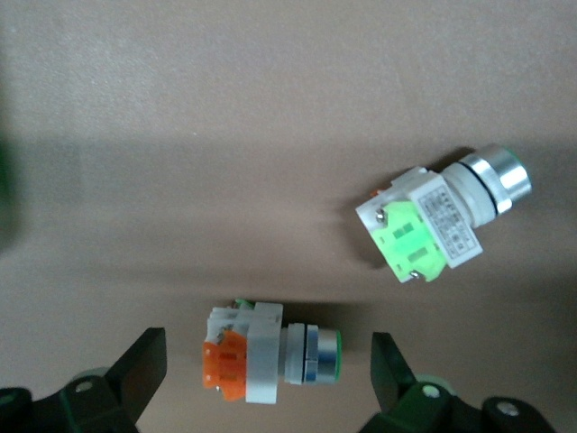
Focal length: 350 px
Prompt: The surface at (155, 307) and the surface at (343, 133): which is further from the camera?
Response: the surface at (155, 307)

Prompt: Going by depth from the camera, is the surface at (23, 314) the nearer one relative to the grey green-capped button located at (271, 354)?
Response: no

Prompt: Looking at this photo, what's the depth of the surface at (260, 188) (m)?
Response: 0.162 metres

